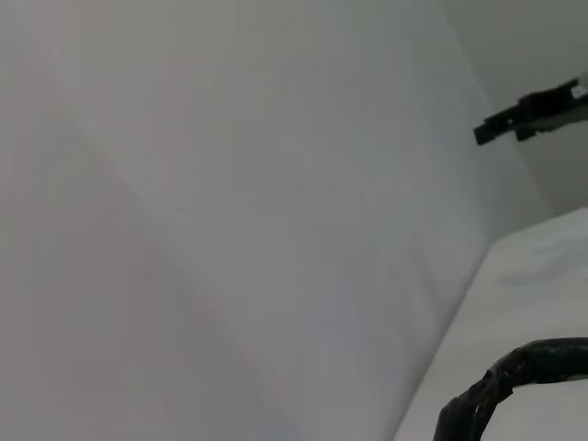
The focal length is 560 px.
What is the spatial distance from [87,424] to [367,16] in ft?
1.982

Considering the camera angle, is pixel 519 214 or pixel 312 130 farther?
pixel 519 214

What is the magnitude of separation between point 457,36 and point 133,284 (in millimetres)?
709

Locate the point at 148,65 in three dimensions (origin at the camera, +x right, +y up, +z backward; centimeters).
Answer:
(-11.3, 12.7, -45.6)

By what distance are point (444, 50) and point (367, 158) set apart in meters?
0.341

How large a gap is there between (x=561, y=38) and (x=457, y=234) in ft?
1.099

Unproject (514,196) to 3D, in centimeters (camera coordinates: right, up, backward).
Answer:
(37.0, 4.4, -91.8)

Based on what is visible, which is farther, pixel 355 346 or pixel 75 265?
pixel 355 346

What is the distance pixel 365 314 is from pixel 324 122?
0.695 feet

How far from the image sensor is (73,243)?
0.364 metres

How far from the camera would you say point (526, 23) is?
33.14 inches

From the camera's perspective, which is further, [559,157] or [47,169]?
[559,157]

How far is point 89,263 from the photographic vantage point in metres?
0.368

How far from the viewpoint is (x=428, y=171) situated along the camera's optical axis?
0.752m

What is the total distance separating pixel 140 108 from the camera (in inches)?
17.24

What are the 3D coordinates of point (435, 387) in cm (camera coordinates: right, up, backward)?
(15.3, -17.0, -58.3)

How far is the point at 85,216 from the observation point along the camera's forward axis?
0.376 m

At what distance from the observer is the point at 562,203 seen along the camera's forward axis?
37.19 inches

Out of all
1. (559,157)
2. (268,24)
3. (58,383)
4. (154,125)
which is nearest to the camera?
(58,383)

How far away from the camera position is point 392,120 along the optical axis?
0.718 metres

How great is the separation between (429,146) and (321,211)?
274mm

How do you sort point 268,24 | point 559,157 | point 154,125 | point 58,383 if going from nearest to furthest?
1. point 58,383
2. point 154,125
3. point 268,24
4. point 559,157

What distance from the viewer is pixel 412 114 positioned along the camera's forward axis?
76.0 cm
